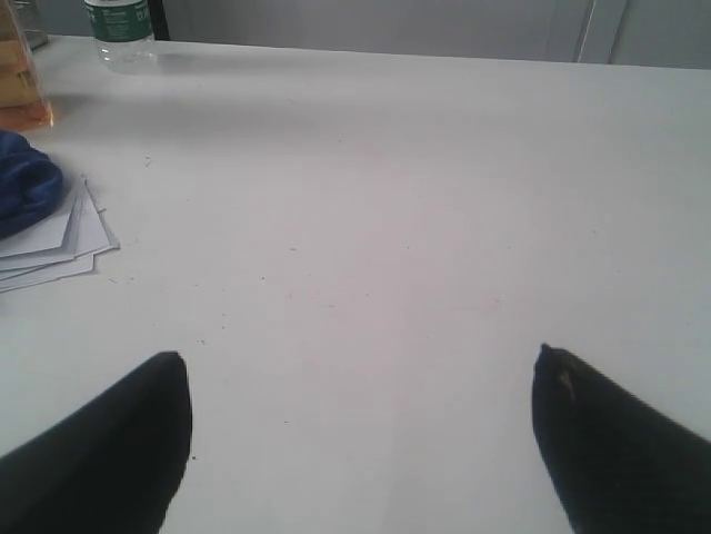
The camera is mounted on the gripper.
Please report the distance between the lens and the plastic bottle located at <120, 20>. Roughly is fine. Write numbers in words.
Five hundred seventy millimetres
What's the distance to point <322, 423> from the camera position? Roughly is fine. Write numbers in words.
Two hundred fifty-three millimetres
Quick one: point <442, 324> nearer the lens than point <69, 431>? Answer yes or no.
No
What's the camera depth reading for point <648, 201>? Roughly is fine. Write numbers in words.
Four hundred fifteen millimetres
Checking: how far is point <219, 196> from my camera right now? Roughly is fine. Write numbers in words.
Four hundred thirteen millimetres
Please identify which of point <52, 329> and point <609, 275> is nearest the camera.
Point <52, 329>
